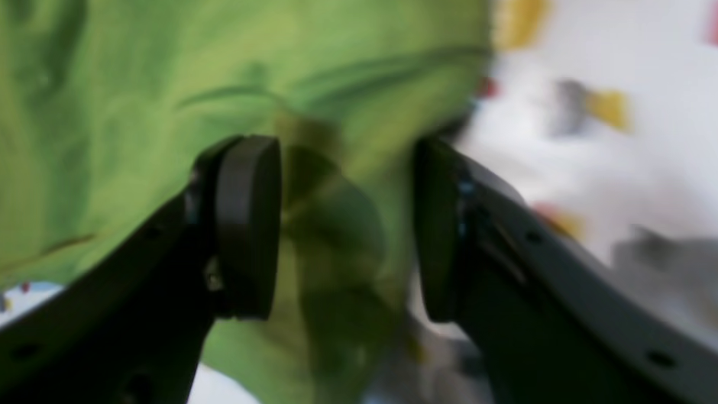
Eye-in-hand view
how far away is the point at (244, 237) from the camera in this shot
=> 8.2 centimetres
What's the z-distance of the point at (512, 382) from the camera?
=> 7.6 centimetres
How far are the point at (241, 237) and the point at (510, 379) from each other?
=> 5.7 centimetres
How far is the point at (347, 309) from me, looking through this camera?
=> 10.8 centimetres
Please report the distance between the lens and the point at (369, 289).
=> 10.6 centimetres
